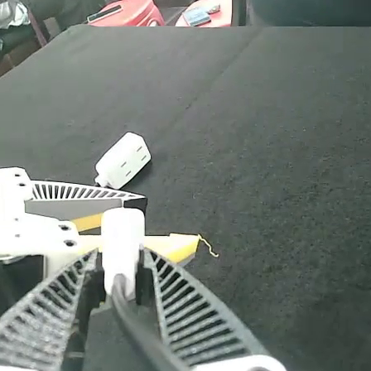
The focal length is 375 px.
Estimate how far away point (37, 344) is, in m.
0.08
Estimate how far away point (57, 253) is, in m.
0.13
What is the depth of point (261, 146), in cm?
30.8
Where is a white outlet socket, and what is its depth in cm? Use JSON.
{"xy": [125, 160], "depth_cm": 33.6}
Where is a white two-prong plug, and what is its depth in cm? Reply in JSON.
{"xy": [123, 230], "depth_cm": 12.3}
